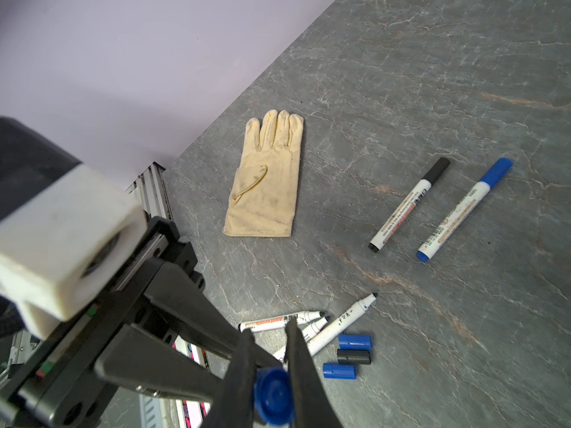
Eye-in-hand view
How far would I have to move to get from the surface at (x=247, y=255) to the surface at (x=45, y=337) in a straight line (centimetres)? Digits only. 29.5
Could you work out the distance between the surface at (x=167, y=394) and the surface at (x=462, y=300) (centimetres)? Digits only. 27.6
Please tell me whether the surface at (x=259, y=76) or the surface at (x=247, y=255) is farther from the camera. surface at (x=259, y=76)
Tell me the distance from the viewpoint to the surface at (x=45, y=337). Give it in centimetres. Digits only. 10.0
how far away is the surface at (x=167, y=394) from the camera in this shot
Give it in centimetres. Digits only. 11.2
